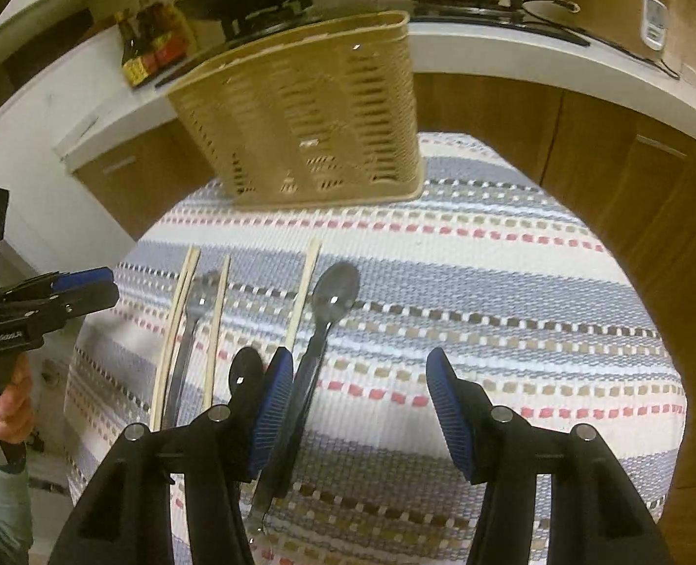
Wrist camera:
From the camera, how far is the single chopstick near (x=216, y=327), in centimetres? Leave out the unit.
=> 21.6
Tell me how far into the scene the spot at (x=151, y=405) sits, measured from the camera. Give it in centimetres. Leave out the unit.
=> 19.5
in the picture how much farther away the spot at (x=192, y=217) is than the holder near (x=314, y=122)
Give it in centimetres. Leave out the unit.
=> 12.1
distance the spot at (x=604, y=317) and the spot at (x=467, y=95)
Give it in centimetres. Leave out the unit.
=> 28.9
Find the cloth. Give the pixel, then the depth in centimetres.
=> (x=510, y=308), 17.3 cm
